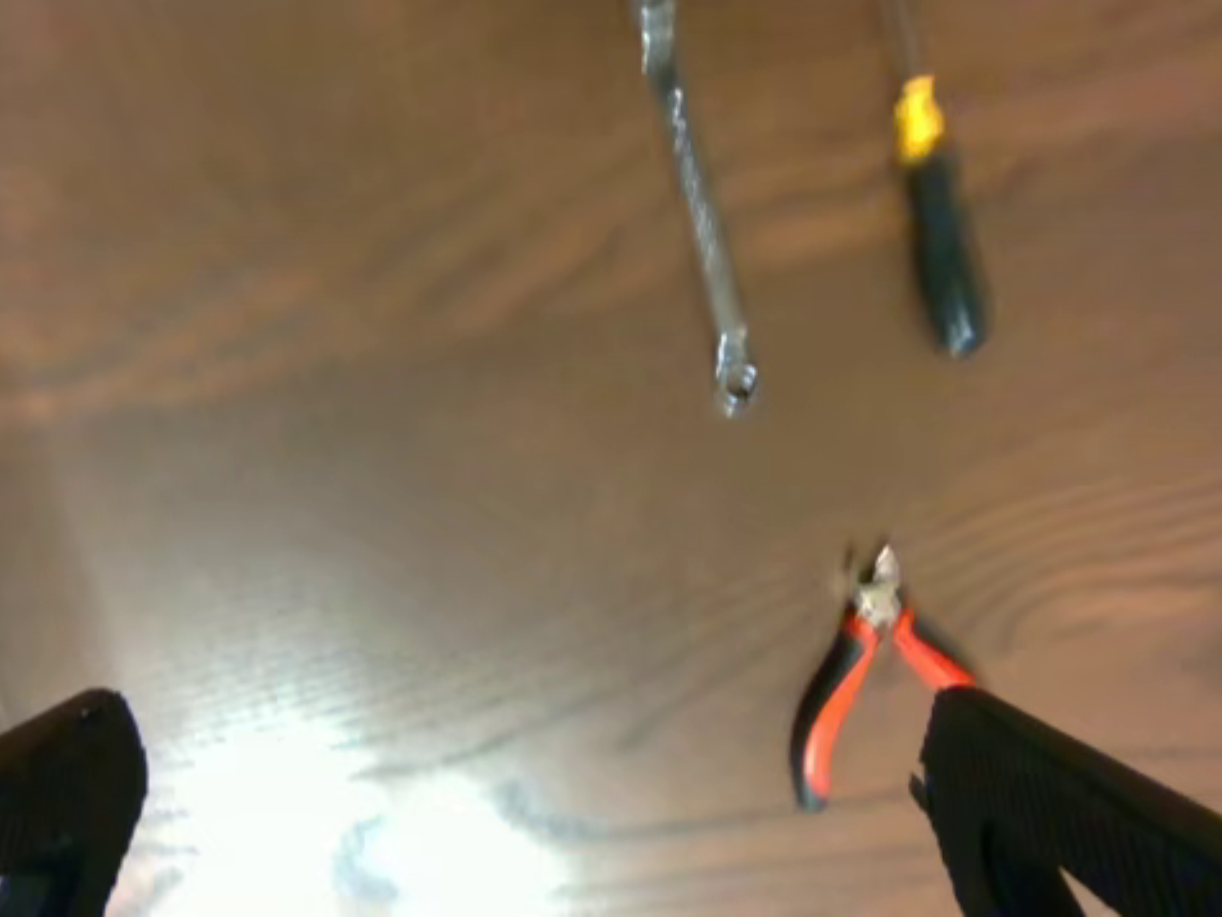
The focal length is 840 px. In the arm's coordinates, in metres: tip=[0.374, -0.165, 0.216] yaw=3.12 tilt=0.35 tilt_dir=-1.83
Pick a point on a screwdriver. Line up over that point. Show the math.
Screwdriver: pixel (943, 247)
Spot straight below the gripper: (467, 490)
Offset right in the picture ≈ 0.177 m
Offset up in the picture ≈ 0.092 m
Picture right, in the arm's axes = (cos(yaw), sin(yaw)) = (cos(3.12), sin(3.12)) = (-1.000, 0.022)
Picture up, in the arm's axes = (-sin(yaw), cos(yaw)) = (-0.022, -1.000)
Move = offset right · picture right + offset up · picture up = 0.177 · (-1.000, 0.022) + 0.092 · (-0.022, -1.000) = (-0.179, -0.088) m
New position = tip + move = (0.374, -0.165) + (-0.179, -0.088) = (0.195, -0.253) m
Distance to move = √((-0.179)² + (-0.088)²) = 0.199 m
Lined up before moving (within 0.02 m)? 0.199 ≥ 0.02, so no
